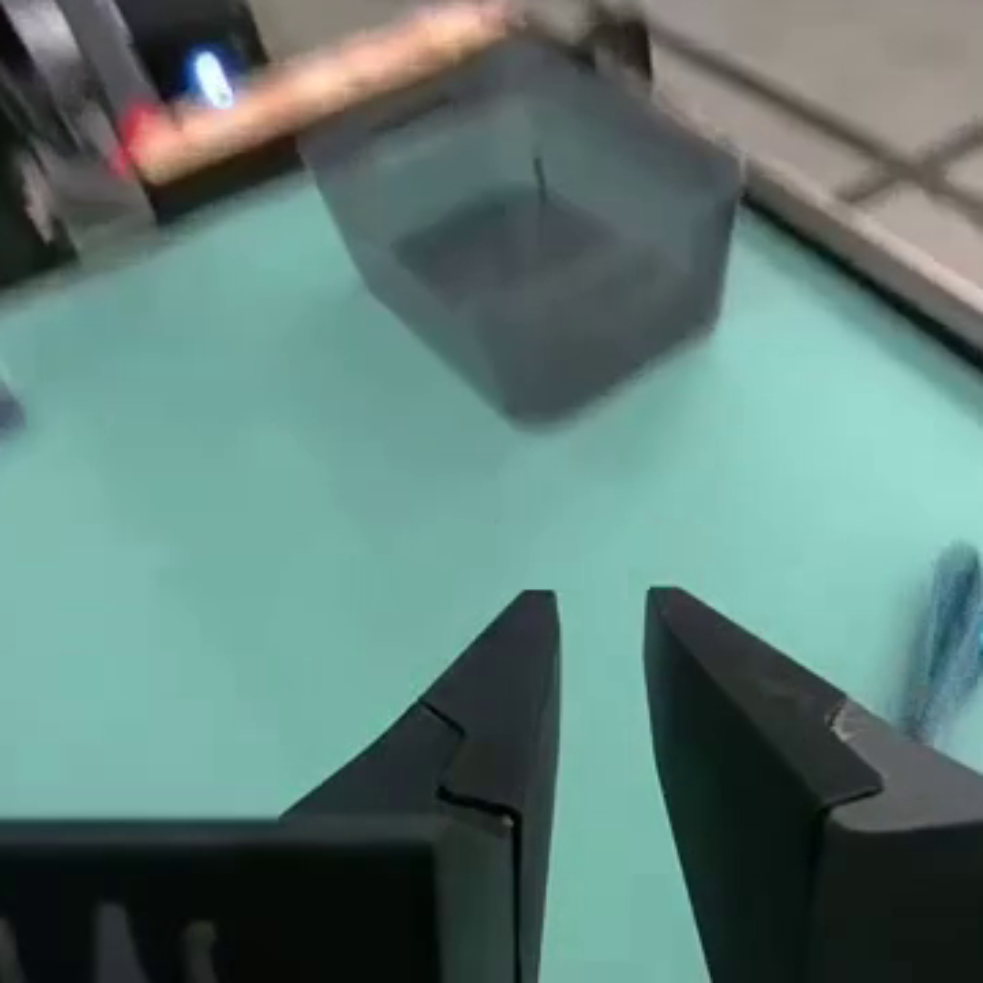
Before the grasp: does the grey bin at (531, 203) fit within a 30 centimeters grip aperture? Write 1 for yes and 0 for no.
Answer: 1
